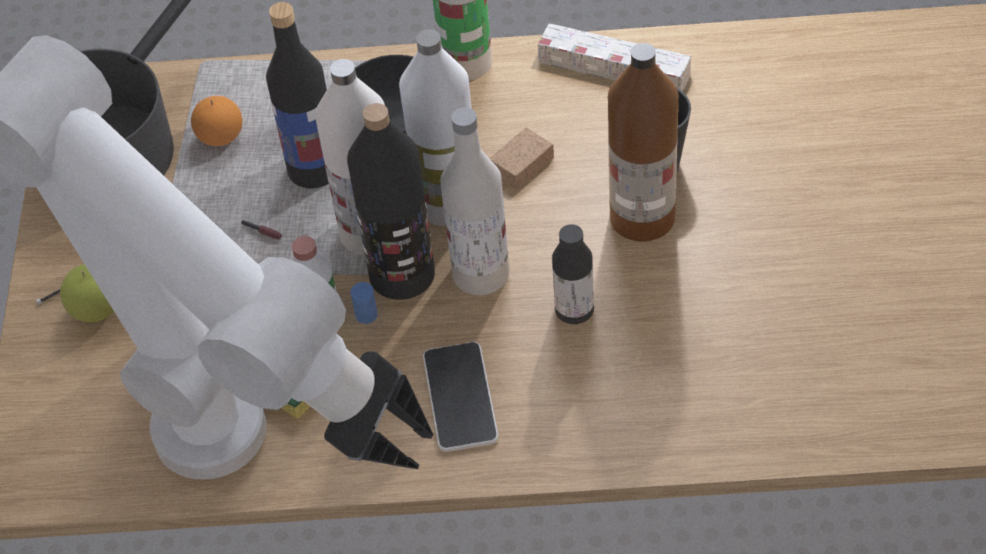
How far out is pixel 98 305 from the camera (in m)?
2.341

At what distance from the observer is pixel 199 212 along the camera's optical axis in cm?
186.2

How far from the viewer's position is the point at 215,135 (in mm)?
2522

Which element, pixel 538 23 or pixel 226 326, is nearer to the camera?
pixel 226 326

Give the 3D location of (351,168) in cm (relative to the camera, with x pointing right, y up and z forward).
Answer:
(-17.2, 13.3, 220.6)

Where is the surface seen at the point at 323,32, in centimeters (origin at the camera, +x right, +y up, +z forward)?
(-37.7, 54.2, 402.2)

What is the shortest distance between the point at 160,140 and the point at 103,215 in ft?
2.217

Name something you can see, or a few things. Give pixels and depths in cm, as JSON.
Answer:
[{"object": "box", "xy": [603, 55], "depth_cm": 257.7}, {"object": "cylinder", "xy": [363, 302], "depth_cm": 232.2}]

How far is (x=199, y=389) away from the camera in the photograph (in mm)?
2091

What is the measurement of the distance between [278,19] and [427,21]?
5.779 ft

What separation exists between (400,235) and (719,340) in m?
0.427

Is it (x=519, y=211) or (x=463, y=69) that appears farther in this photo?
(x=519, y=211)

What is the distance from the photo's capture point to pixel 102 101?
6.158 feet

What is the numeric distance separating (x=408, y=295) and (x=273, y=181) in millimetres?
291

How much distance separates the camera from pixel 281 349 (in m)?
1.808

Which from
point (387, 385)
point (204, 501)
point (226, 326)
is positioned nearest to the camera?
point (226, 326)

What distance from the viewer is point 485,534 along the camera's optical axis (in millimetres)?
3211

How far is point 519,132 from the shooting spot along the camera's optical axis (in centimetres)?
251.0
